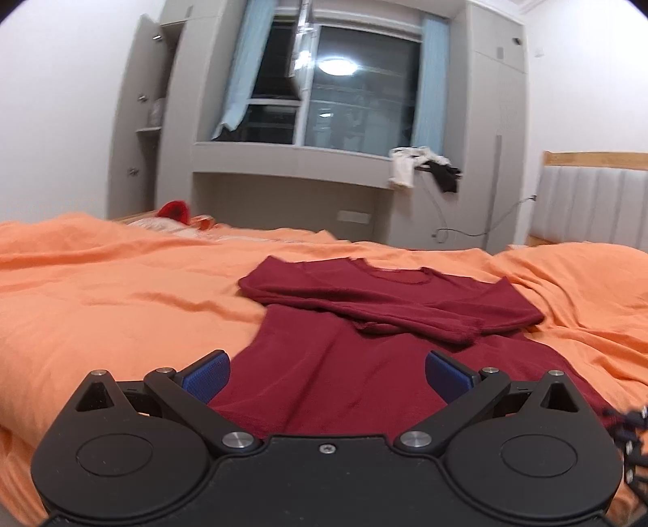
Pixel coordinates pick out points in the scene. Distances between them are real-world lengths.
> Please give distance of point (335, 333) from point (111, 195). No need to be exact. Use a full sentence.
Point (335, 333) and point (111, 195) are 2.1 m apart.
> Please give distance of point (322, 90) from point (159, 268). No need to be exact. Use a full sentence.
Point (322, 90) and point (159, 268) are 2.6 m apart.
> Please give distance of point (231, 33) from point (267, 195). No need to be exact. Use a full sentence.
Point (231, 33) and point (267, 195) are 1.5 m apart.
> I wonder if point (145, 163) is further away from the camera than point (322, 90).
No.
> Tell me if point (111, 195) is nearer to the camera than 1 m.
No.
> How far is point (159, 268) from where the picture was taken? No need to be exact. Use a full sentence.
Point (159, 268) has a depth from the camera of 0.5 m.
> I want to know how far point (335, 333) is from the camera. No need to be exact. Use a full sentence.
The camera is separated from point (335, 333) by 0.3 m.
> Work out how far point (231, 33) is from the camera's viewpoint. No need to be exact. Use a full sentence.
From where the picture was taken, point (231, 33) is about 1.8 m away.
